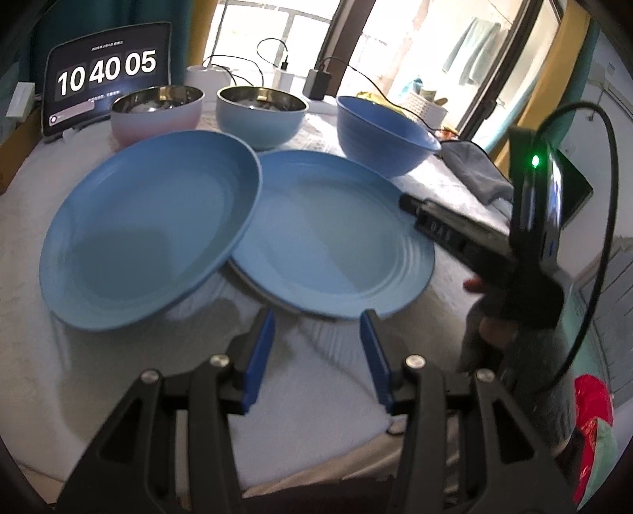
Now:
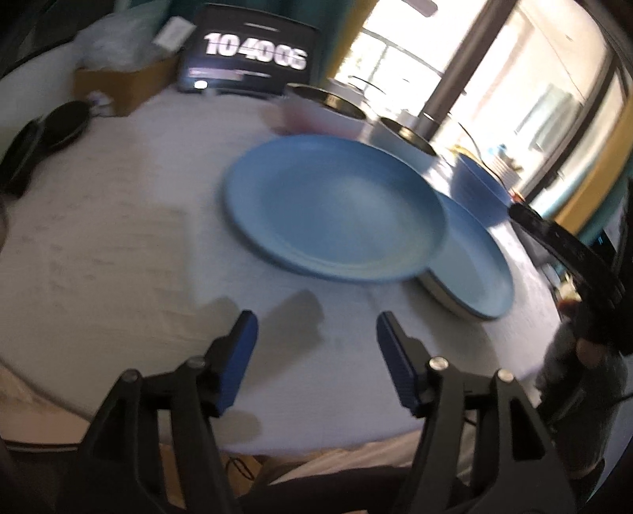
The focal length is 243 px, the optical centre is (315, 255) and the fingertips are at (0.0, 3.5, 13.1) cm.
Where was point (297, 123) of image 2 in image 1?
[123, 137]
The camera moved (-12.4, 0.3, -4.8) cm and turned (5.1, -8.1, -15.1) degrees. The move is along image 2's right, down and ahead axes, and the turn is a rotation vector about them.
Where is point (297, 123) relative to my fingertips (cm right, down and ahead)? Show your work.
In image 1: (123, 137)
Lens distortion: too large to triangulate
Estimated depth ≈ 26.2 cm
Right of the camera ≈ -2.1 cm
Down from the camera ≈ -15.9 cm
Offset = (right, down, depth) - fingertips = (-2.1, -15.9, 26.2) - (0.0, 3.5, 13.1) = (-2.1, -19.4, 13.1) cm
Between the fingers? no
